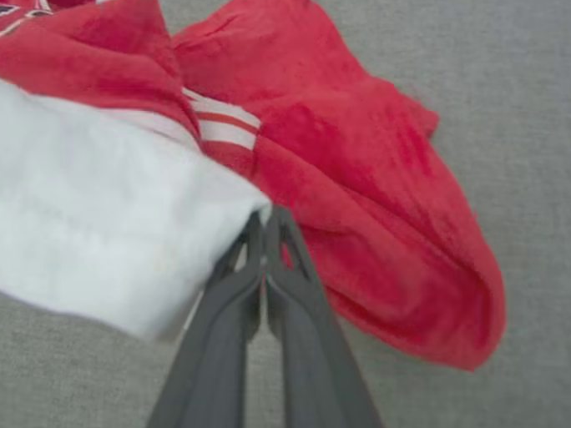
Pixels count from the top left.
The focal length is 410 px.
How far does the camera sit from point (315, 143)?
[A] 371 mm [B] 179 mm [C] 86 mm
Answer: B
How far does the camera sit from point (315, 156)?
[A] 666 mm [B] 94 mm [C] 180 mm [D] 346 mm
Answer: C
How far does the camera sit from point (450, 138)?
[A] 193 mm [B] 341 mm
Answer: A
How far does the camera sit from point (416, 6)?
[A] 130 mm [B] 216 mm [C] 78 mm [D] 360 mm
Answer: B
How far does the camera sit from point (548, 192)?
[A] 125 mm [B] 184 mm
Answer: B
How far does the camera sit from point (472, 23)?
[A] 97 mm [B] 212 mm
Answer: B
